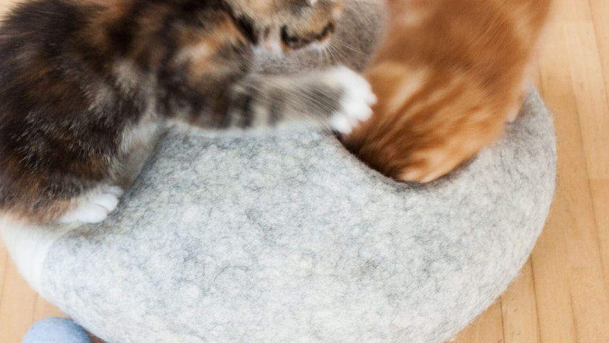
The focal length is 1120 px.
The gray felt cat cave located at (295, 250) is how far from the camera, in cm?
The gray felt cat cave located at (295, 250) sits about 72.5 centimeters away.
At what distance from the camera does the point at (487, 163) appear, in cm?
Around 76.5 centimeters.
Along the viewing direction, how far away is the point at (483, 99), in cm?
74.1 centimeters from the camera.
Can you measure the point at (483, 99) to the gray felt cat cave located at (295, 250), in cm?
Around 16.1 centimeters.
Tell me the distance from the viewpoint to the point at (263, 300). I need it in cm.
Close to 72.6 centimeters.
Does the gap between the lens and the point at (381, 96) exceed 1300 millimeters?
Nope.
